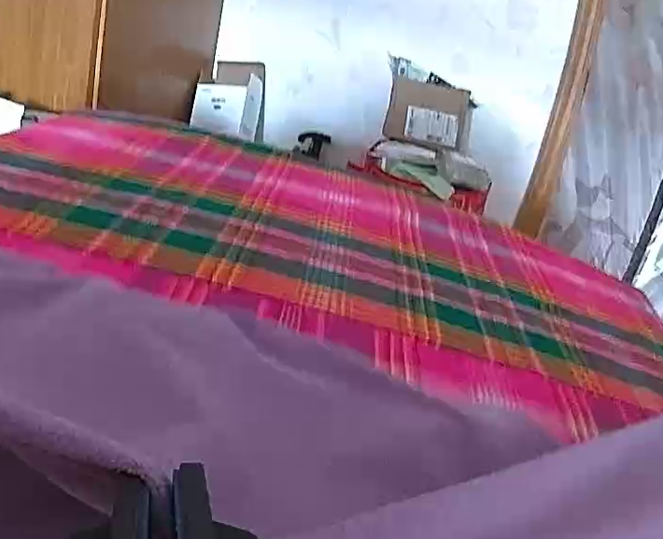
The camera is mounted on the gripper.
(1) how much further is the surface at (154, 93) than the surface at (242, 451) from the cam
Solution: 115.9 centimetres
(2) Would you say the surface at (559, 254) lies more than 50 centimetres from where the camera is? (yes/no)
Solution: Yes
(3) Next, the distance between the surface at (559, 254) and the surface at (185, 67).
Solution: 116.9 centimetres
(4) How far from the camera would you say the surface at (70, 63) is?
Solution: 110.9 centimetres
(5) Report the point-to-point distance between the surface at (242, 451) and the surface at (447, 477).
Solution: 9.3 centimetres
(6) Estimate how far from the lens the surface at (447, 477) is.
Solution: 23.9 centimetres
